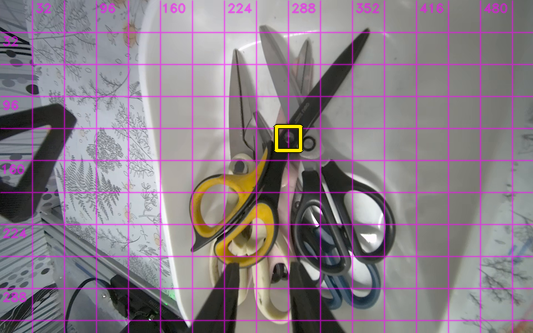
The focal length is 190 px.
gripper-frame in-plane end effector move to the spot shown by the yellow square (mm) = 15 to the right, 48 up
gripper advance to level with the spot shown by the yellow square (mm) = 57
